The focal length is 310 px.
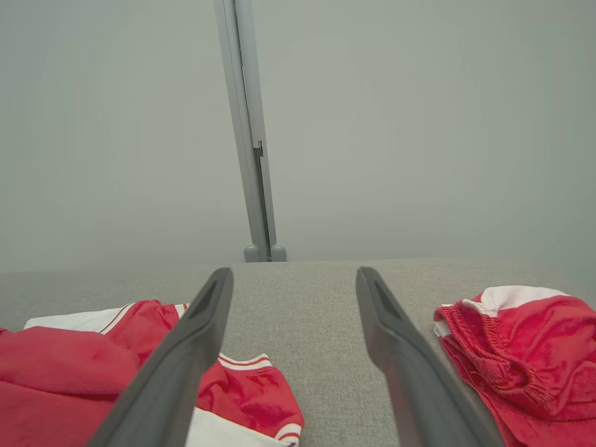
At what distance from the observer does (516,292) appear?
310 millimetres

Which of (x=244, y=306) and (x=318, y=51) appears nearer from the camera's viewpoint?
(x=244, y=306)

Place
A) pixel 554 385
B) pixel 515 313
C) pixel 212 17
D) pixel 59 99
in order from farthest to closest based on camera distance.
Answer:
pixel 59 99 > pixel 212 17 > pixel 515 313 > pixel 554 385

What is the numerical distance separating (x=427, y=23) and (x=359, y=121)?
20.7cm

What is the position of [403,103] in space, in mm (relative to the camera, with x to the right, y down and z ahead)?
(215, -246, 656)

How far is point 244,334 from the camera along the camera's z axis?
0.317 meters

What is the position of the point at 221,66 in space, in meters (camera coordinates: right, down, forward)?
(-0.160, -0.325, 0.655)

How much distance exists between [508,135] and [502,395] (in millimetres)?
614

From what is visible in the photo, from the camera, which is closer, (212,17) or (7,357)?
(7,357)

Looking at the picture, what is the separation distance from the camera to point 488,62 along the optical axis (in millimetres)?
615

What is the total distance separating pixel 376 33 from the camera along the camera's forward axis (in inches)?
24.05

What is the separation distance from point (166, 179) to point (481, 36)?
0.734 meters

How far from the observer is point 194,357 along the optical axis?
0.070 meters

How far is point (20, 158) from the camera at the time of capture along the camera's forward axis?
75.6cm

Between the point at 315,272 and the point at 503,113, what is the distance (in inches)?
21.06

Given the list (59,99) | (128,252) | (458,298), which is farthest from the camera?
(128,252)

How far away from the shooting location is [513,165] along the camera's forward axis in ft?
2.252

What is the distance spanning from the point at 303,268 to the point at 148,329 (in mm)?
235

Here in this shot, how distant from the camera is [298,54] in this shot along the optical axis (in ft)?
2.078

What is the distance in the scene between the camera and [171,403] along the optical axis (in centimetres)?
5.7

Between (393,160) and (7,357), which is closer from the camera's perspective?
(7,357)

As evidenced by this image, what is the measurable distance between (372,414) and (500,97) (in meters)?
0.669

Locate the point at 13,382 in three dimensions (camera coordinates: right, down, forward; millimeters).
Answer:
(-222, 123, 213)
